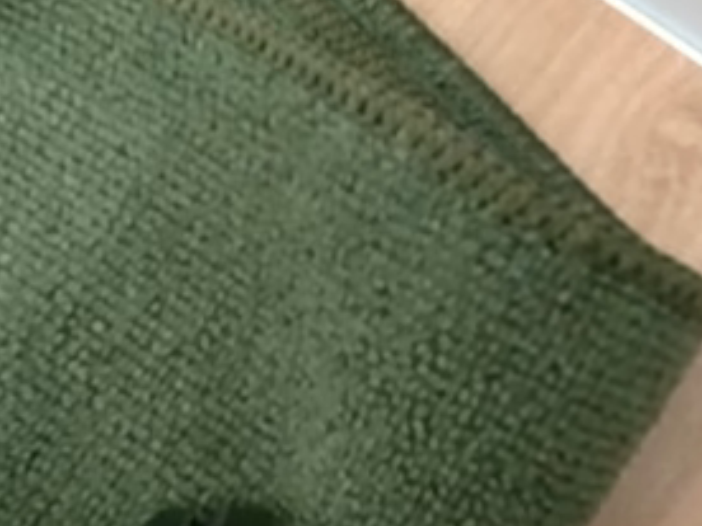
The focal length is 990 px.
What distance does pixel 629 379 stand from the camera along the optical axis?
0.113 meters

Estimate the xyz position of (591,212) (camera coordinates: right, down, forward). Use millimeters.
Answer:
(28, -6, 117)

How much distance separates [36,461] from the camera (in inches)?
4.64

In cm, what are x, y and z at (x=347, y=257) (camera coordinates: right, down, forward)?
(-0.1, -0.1, 12.0)

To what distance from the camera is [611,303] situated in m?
0.113

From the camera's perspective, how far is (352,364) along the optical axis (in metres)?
0.115

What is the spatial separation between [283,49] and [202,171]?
1.9cm

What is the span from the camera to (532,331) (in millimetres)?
112

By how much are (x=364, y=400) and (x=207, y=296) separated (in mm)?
24

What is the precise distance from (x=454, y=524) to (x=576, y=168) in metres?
0.054

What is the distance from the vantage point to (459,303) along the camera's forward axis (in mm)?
114

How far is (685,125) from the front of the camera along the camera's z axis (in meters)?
0.135

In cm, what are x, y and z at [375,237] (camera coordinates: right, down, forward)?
(0.3, -0.3, 11.9)

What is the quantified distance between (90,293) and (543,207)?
0.056 metres

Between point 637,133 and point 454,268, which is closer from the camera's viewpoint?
point 454,268

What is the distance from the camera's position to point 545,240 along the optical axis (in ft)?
0.377

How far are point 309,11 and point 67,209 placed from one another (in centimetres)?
4.2

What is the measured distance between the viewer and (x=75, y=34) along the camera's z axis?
0.439 ft

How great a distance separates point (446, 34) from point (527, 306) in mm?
50
